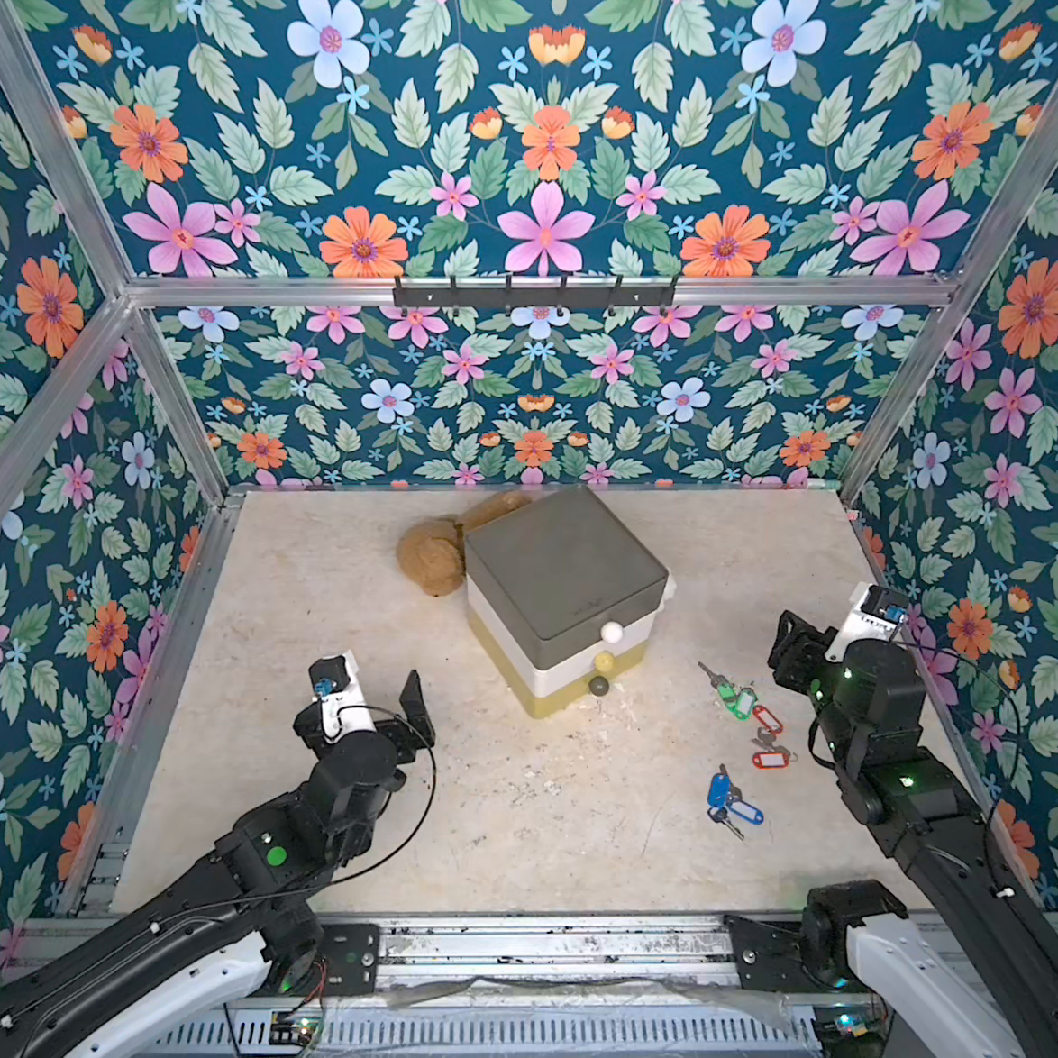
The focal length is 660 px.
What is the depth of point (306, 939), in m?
0.651
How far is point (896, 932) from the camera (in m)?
0.624
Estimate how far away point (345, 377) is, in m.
1.084
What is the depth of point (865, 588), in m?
0.684
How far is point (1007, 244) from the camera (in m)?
0.883
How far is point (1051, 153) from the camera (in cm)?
79.5
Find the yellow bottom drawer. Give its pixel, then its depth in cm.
(547, 706), 93.4 cm
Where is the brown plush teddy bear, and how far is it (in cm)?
(432, 549), 99.3 cm
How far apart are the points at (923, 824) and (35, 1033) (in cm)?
66.8
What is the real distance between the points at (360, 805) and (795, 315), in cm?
91.6
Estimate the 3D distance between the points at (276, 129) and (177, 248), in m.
0.229
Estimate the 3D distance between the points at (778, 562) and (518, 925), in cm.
71.0
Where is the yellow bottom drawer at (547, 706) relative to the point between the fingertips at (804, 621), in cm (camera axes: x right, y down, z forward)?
-29.9, 13.7, 14.0
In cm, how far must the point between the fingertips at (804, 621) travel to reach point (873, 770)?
24.3
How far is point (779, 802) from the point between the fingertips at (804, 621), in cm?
26.0
